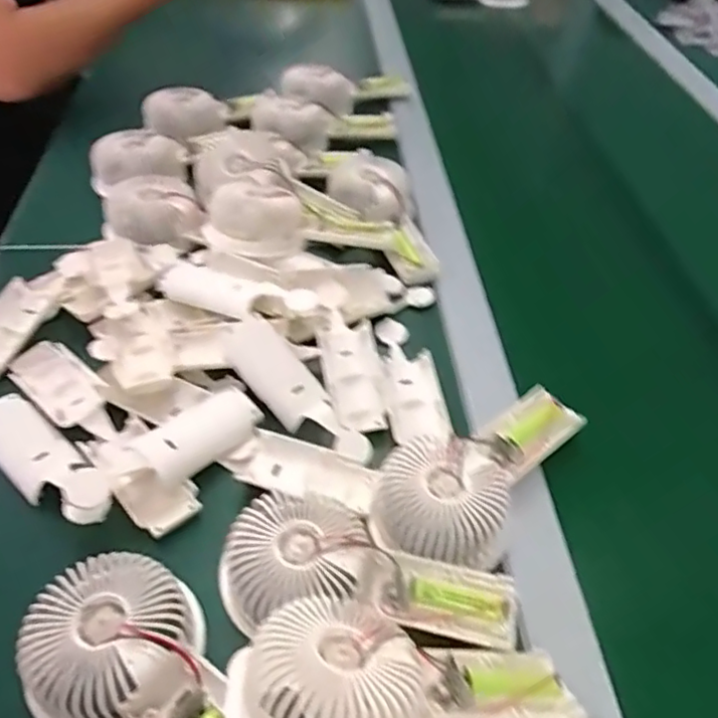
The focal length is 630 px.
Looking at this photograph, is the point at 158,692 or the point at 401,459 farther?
the point at 401,459

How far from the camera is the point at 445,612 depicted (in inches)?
13.44

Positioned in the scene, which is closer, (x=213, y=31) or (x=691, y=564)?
(x=691, y=564)

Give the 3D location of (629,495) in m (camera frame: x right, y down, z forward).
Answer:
(0.231, 0.117, 0.538)

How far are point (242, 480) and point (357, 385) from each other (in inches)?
4.40

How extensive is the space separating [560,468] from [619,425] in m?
0.07

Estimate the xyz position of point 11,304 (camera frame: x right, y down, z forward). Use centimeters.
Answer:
(-27.6, -4.4, 49.9)

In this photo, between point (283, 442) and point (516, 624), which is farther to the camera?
point (283, 442)

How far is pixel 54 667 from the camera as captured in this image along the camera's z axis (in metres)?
0.30

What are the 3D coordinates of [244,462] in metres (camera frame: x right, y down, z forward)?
(-0.077, 0.070, 0.424)

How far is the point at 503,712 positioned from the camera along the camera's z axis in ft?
0.96

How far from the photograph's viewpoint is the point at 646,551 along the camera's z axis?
0.52 meters

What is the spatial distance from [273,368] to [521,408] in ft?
0.59

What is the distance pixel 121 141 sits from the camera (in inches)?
25.58

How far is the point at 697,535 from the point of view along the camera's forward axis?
51.1cm

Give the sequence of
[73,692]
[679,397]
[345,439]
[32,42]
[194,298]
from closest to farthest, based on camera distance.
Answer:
[73,692]
[345,439]
[194,298]
[679,397]
[32,42]

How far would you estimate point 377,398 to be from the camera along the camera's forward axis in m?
0.46

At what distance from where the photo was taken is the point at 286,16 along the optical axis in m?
1.06

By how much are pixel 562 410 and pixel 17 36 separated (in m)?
0.71

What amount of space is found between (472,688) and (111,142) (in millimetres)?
604

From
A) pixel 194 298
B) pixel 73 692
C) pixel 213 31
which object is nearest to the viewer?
pixel 73 692

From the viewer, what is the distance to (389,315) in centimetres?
52.9

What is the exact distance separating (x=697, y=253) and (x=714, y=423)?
641mm
